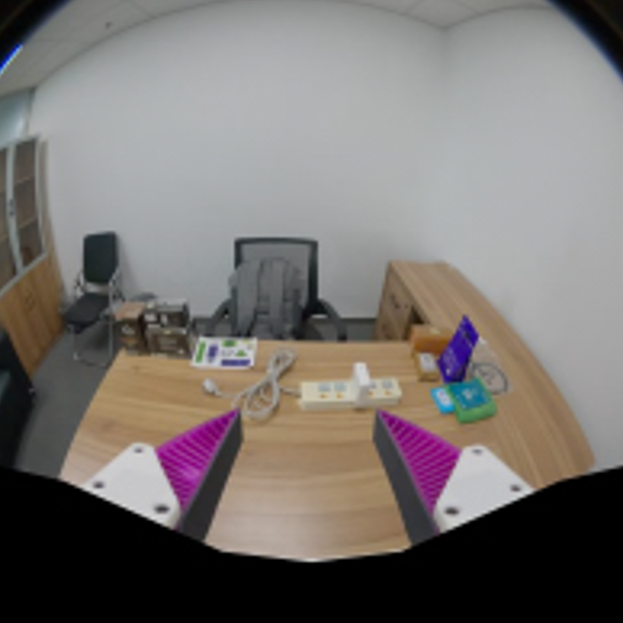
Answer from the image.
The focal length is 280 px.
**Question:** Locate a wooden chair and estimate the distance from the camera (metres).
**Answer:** Not in view.

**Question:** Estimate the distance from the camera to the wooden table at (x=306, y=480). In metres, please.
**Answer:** Around 0.51m.

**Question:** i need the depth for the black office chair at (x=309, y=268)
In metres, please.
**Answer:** Around 1.37m.

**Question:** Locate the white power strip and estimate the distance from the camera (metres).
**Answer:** (x=335, y=390), 0.70m

